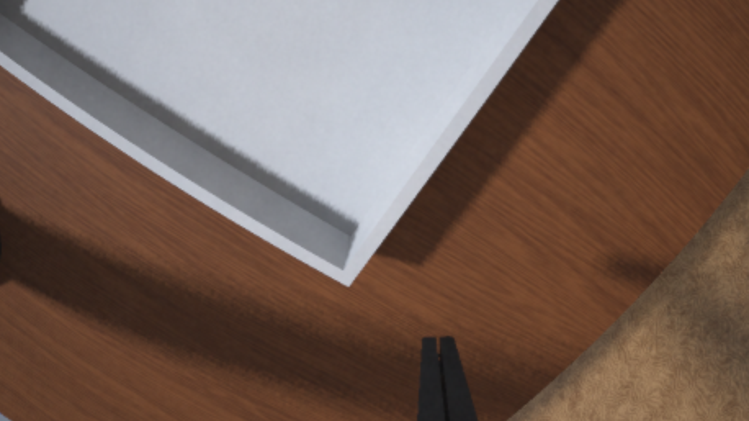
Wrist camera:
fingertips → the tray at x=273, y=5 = 137 mm
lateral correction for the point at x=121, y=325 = left by 174 mm
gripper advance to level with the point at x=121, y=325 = 88 mm
